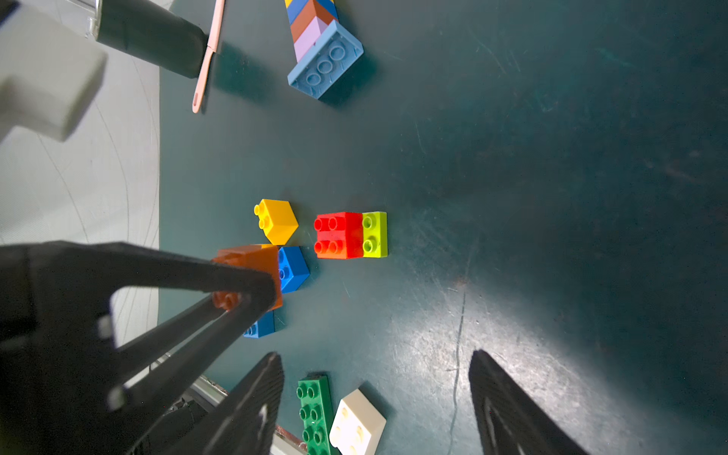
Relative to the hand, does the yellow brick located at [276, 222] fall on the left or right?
Left
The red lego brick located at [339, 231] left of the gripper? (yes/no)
Yes
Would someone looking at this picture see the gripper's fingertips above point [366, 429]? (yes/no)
Yes
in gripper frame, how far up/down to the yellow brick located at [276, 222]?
2 centimetres down
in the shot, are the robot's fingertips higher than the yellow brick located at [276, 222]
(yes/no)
No
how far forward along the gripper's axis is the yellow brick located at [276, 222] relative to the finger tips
16 centimetres
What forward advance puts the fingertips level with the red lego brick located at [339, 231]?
11 centimetres
